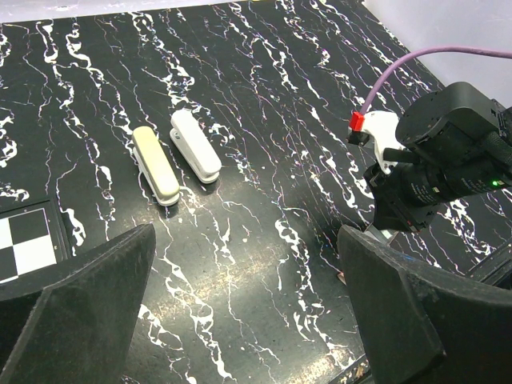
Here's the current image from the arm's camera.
[request] Along the gripper's pointing direction, would the checkerboard at (27, 248) lie beyond a 200 millimetres advance? (yes/no)
[reply] No
[request] What about the white stapler at (187, 135), within 230 millimetres of the jaw tips? (yes/no)
[reply] No
[request] Should you shift left or right to be lined up with the checkerboard at (27, 248)?
[reply] Hmm, left.
